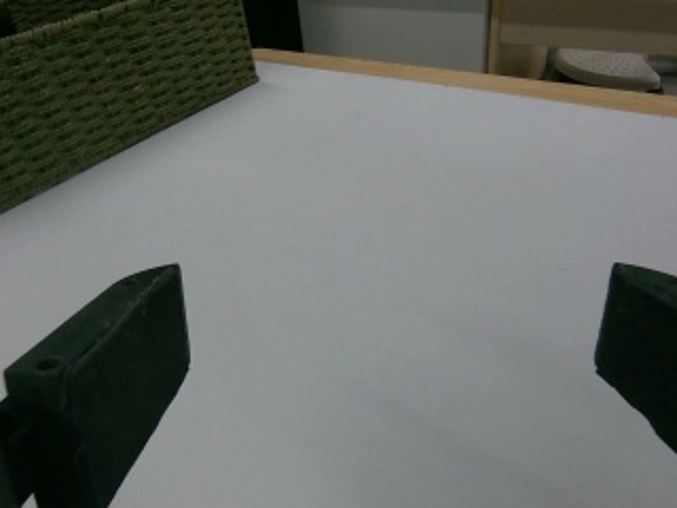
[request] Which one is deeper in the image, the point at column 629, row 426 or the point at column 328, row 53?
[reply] The point at column 328, row 53.
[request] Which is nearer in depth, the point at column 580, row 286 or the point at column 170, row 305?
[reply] The point at column 170, row 305.
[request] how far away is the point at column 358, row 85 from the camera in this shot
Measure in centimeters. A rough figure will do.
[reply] Approximately 51 cm.
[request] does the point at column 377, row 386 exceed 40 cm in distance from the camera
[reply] No.
